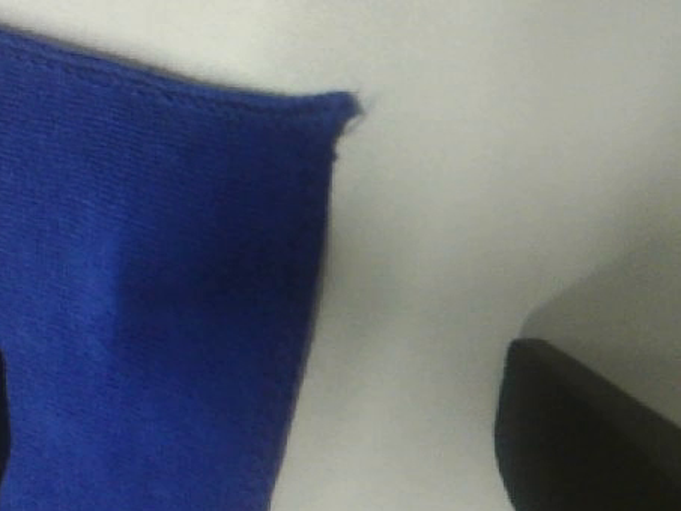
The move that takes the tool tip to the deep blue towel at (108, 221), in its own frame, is 2.6 centimeters to the left, 1.9 centimeters up and 2.9 centimeters forward.
